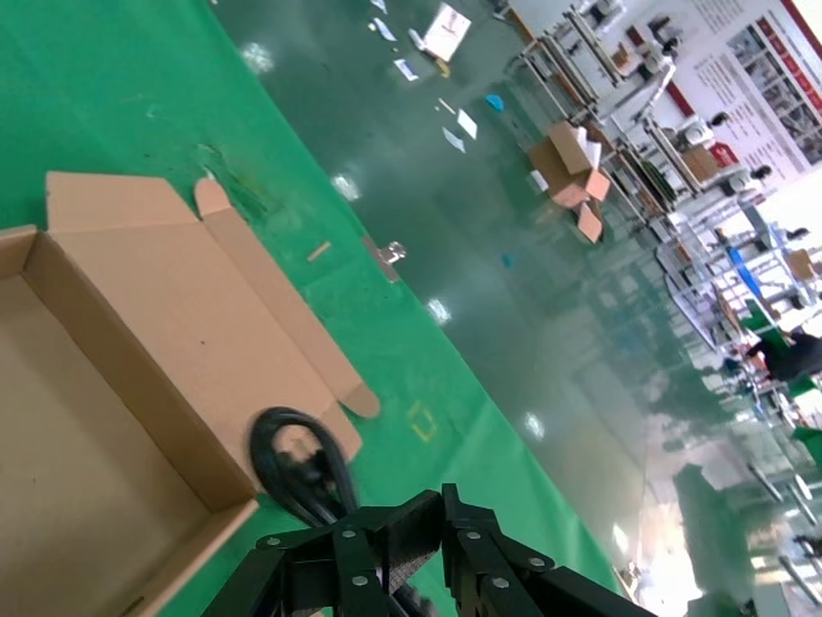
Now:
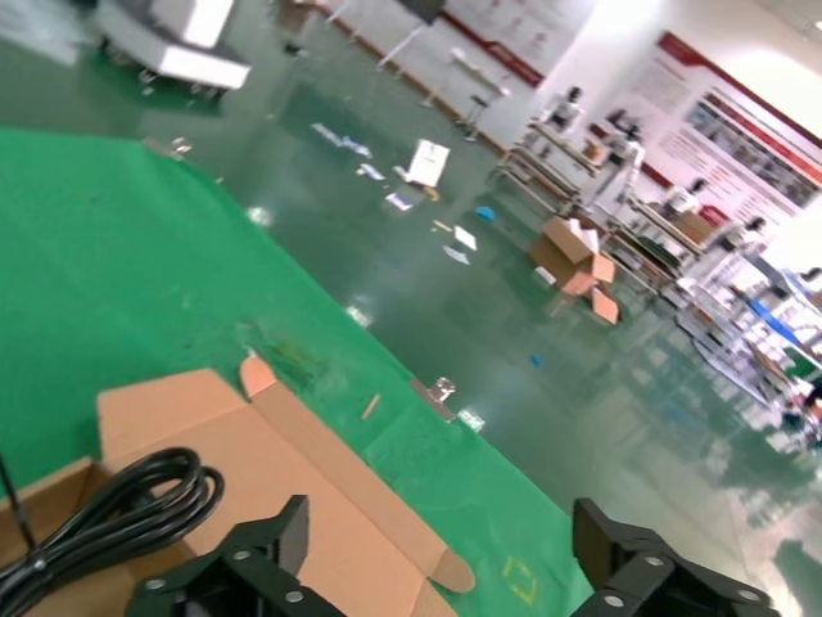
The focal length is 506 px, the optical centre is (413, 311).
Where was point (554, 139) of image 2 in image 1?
[586, 36]
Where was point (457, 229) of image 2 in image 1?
[461, 113]
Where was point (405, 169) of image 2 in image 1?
[420, 34]
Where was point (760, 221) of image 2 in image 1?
[767, 171]
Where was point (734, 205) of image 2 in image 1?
[747, 148]
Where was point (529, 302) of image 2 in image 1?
[517, 205]
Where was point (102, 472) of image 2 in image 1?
[47, 241]
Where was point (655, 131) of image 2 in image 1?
[693, 50]
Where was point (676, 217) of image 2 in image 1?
[686, 149]
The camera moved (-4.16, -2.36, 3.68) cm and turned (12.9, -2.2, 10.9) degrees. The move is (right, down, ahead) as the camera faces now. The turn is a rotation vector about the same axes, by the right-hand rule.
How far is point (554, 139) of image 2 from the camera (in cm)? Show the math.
Same point in image 1: (586, 36)
Lens distortion: small
Without the rotation = (586, 36) rotated by (-12.9, 2.2, -10.9) degrees = (550, 141)
Parallax in x = 550 - 554 = -4 px, too small to triangulate
Estimated depth ~ 603.0 cm
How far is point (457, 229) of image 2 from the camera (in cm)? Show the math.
Same point in image 1: (461, 113)
Lens distortion: small
Without the rotation = (461, 113) rotated by (-12.9, 2.2, -10.9) degrees = (451, 228)
Parallax in x = 451 - 457 = -6 px, too small to triangulate
Estimated depth ~ 405.2 cm
